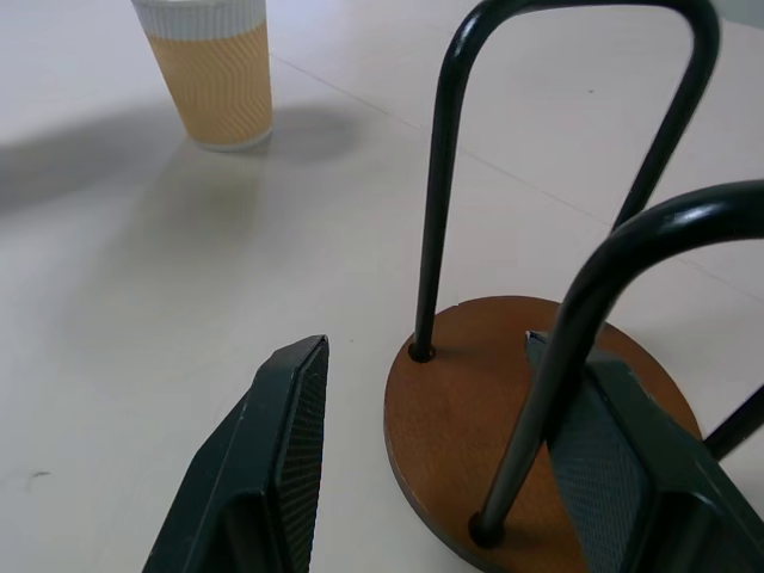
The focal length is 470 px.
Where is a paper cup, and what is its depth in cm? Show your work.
Location: (208, 42)
Opposite edges: (164, 76), (268, 69)
Size in pixels = √((268 - 164)² + (76 - 69)²) = 104 px
Physical size ≈ 6.0 cm
Depth = focal length × physical size / size in pixels = 470 × 6.0 / 104 = 27.1 cm
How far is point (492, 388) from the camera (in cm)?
17.2
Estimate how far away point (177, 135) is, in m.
0.312
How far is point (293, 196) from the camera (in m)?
0.268
